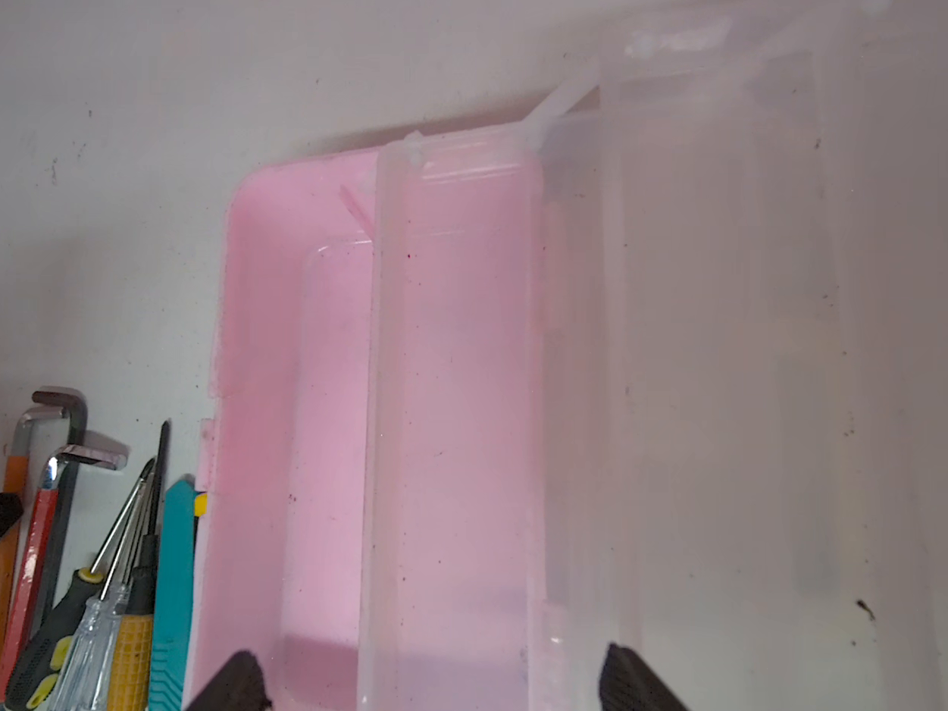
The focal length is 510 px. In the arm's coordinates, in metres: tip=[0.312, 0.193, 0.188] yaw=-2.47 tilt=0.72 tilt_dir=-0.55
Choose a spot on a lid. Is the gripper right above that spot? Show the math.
Lid: at (773, 406)
Going straight down, the gripper lands at: (516, 565)
Gap right in the image ≈ 0.123 m
Gap up in the image ≈ 0.071 m
Image right, in the arm's axes = (cos(yaw), sin(yaw)) = (cos(-2.47), sin(-2.47)) = (-0.783, -0.622)
Image up, in the arm's axes = (-sin(yaw), cos(yaw)) = (0.622, -0.783)
Move = gap right · image right + gap up · image up = 0.123 · (-0.783, -0.622) + 0.071 · (0.622, -0.783) = (-0.052, -0.132) m
New position = tip + move = (0.312, 0.193) + (-0.052, -0.132) = (0.260, 0.061) m
Length of the move = √((-0.052)² + (-0.132)²) = 0.142 m
Lined up (within 0.02 m)? 0.142 ≥ 0.02, so no
